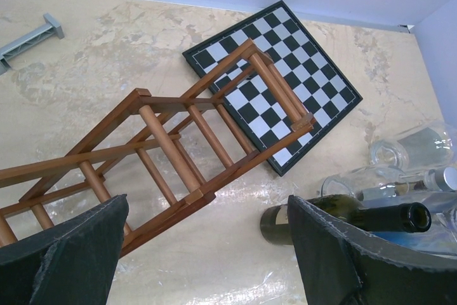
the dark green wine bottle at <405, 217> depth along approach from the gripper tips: 4.9 cm
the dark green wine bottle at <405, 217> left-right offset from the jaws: 18.7 cm right
